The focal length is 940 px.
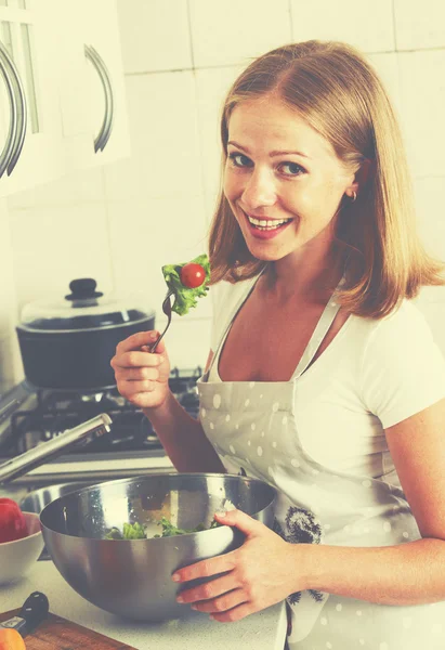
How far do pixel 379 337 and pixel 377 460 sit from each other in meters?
0.18

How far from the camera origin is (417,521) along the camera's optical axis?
3.94 ft

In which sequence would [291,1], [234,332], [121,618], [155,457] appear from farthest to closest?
[291,1] > [155,457] > [234,332] > [121,618]

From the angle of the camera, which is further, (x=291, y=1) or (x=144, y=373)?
(x=291, y=1)

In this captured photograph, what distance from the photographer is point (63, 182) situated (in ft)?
7.76

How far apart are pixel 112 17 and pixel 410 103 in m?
0.81

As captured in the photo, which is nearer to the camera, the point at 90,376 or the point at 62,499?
the point at 62,499

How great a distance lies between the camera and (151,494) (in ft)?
4.51

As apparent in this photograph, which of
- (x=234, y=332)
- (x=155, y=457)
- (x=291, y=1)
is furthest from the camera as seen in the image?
(x=291, y=1)

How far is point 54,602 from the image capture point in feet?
4.11

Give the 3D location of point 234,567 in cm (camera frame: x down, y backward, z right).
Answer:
(28, -111, 1)

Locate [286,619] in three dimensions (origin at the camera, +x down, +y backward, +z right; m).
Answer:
(0.39, -1.26, 0.09)

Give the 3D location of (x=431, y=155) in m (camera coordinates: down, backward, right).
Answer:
(-0.41, -2.29, 0.51)

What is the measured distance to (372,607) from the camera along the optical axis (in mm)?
1261

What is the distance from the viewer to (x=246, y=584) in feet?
3.63

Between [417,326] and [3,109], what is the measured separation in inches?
24.1

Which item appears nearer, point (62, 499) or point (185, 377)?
point (62, 499)

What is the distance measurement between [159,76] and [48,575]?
4.48 ft

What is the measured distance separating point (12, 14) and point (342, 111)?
1.55ft

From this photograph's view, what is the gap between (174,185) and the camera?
236cm

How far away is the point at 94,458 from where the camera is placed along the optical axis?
1.90 m

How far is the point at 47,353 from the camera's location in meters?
2.05

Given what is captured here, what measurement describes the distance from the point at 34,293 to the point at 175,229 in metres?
0.40
